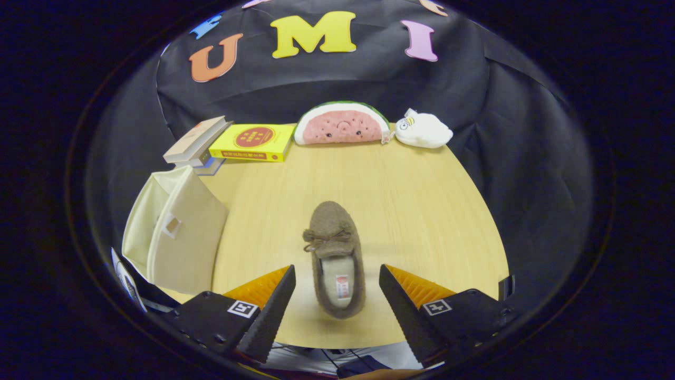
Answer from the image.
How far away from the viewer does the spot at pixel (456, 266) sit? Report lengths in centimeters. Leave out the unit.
25.8
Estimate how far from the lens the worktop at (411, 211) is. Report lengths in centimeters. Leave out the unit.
36.2
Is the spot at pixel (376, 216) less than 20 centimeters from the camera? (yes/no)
No.
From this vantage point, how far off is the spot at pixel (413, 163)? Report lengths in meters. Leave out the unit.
0.483
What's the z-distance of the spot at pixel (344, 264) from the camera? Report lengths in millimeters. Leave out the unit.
215
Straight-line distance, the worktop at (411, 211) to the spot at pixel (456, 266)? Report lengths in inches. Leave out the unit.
7.1
